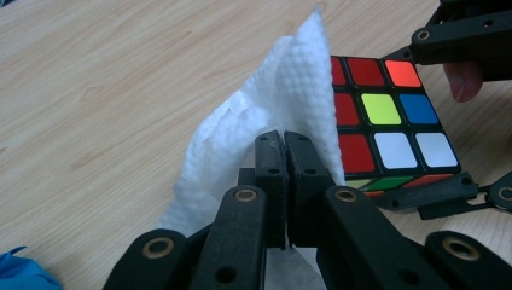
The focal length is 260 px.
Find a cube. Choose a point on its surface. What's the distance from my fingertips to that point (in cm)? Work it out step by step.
Where the fingertips would meet: pixel (278, 162), depth ~ 11.4 cm
Cube: pixel (385, 121), depth ~ 10.2 cm
Forward = object depth - fingertip depth = 10.2 - 11.4 = -1.2 cm
Right of the fingertips ~ 4.1 cm
Down from the fingertips ~ -1.7 cm
Total distance = sqrt(forward**2 + right**2 + down**2) = sqrt((-1.2)**2 + 4.1**2 + (-1.7)**2) = 4.6 cm
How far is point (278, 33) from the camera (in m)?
0.234
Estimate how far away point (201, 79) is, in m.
0.216
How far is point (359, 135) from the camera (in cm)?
9.8
